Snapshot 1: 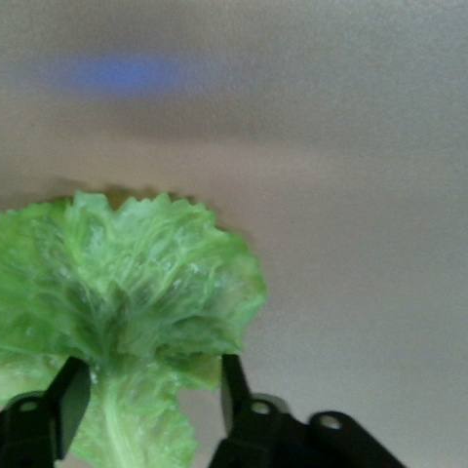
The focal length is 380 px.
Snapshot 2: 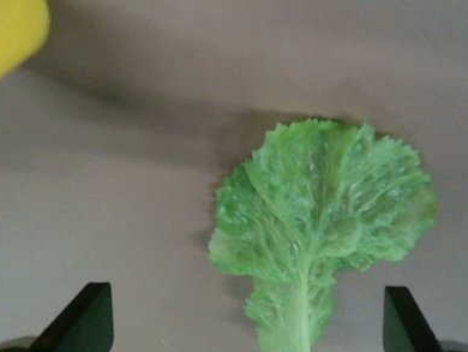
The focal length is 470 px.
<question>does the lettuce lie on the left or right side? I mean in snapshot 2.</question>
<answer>right</answer>
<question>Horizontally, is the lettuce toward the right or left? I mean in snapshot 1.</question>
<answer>left</answer>
